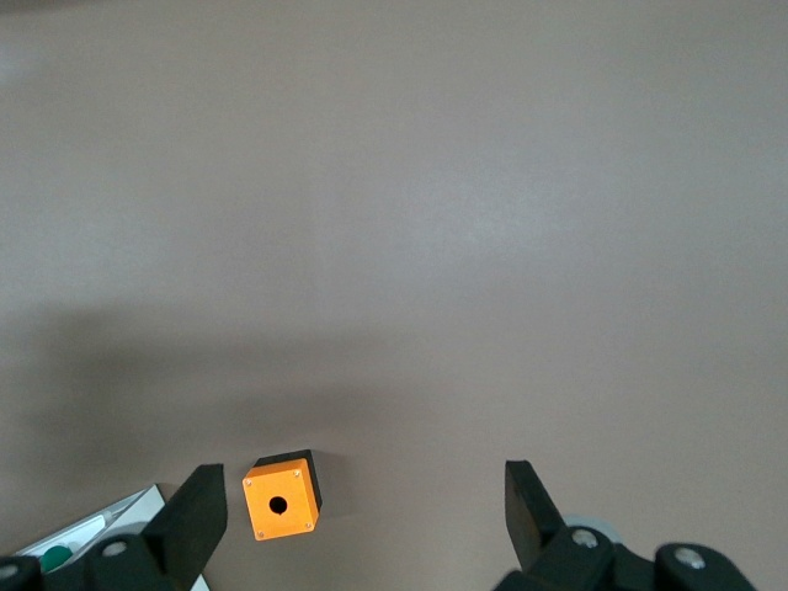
**Question:** Could you estimate how far the orange box at column 280, row 486 is from the fingertips of the gripper, in inches? No need to be exact.
**Answer:** 18

